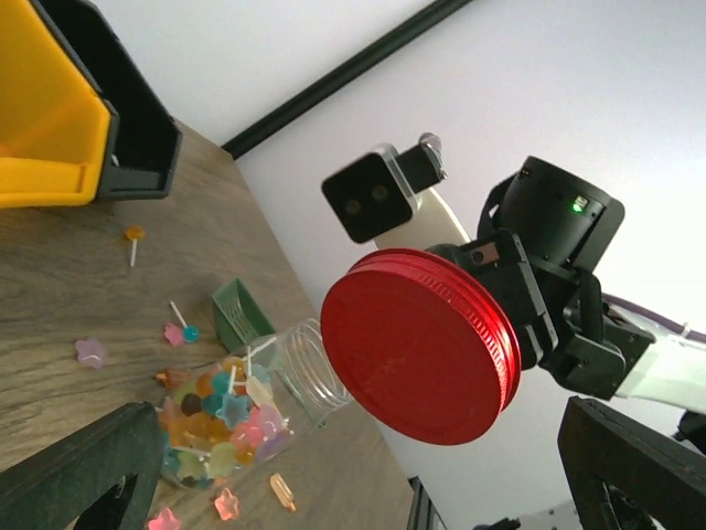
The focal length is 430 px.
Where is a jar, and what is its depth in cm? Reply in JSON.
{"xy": [241, 411], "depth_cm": 26.6}
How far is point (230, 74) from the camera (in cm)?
71.1
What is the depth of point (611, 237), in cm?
27.7
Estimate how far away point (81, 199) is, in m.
0.301
